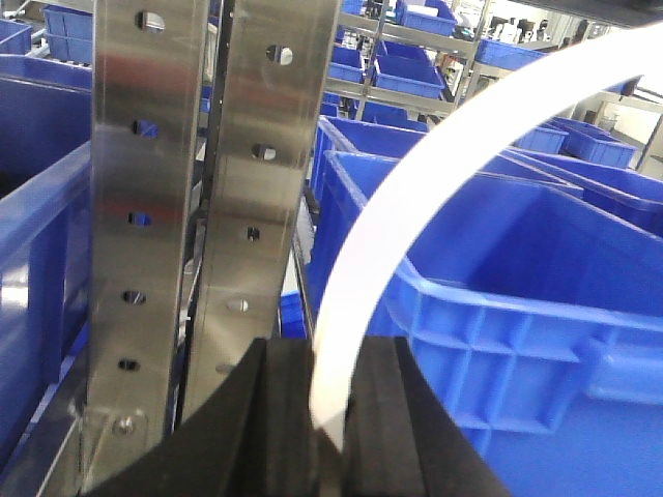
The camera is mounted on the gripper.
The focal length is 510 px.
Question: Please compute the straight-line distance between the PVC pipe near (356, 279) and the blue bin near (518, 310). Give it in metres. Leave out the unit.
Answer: 0.194

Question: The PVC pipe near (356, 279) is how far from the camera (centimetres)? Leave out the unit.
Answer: 10.8

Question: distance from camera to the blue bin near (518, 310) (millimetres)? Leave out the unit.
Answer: 272

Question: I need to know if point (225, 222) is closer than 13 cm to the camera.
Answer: no

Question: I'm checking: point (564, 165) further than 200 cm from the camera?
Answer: no

